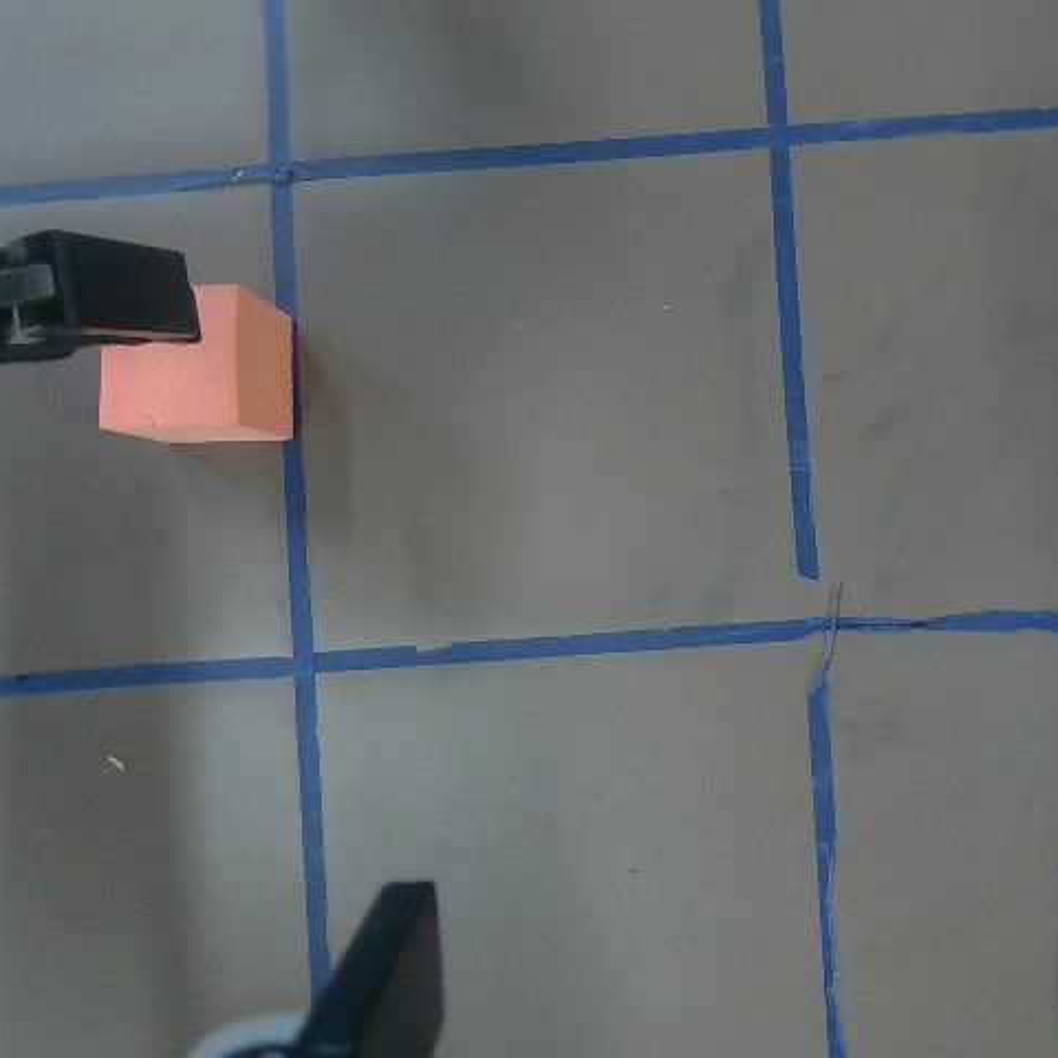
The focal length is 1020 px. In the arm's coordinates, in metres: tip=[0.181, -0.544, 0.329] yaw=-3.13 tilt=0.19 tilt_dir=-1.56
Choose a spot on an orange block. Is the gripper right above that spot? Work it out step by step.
Orange block: pixel (219, 386)
Going straight down, the gripper lands at: (701, 715)
Gap right in the picture ≈ -0.202 m
Gap up in the picture ≈ 0.148 m
Picture right, in the arm's axes = (cos(yaw), sin(yaw)) = (cos(-3.13), sin(-3.13)) = (-1.000, -0.012)
Picture up, in the arm's axes = (-sin(yaw), cos(yaw)) = (0.012, -1.000)
Move = gap right × picture right + gap up × picture up = -0.202 × (-1.000, -0.012) + 0.148 × (0.012, -1.000) = (0.204, -0.146) m
Target = tip + move = (0.181, -0.544) + (0.204, -0.146) = (0.385, -0.690) m
Distance to move = √(0.204² + (-0.146)²) = 0.251 m
Lined up (within 0.02 m)? 0.251 ≥ 0.02, so no
